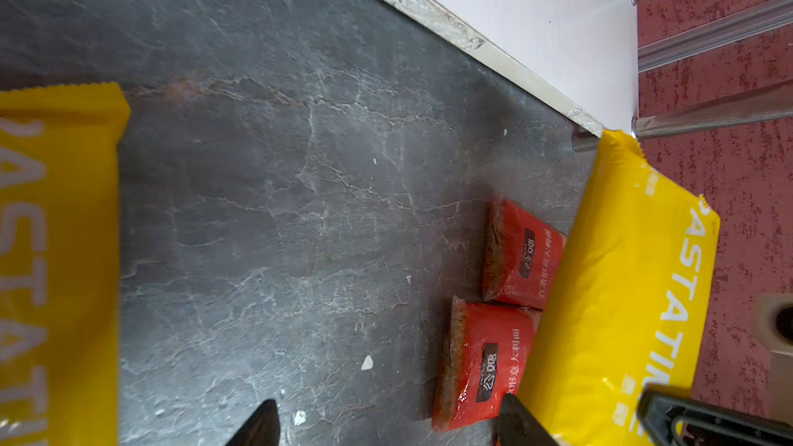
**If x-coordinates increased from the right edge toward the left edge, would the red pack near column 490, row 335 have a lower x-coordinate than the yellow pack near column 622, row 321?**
no

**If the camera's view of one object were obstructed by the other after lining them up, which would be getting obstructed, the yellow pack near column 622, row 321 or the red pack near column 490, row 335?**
the red pack

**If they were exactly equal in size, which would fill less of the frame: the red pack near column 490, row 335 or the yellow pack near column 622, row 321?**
the red pack

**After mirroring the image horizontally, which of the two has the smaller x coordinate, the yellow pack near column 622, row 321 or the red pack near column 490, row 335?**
the yellow pack

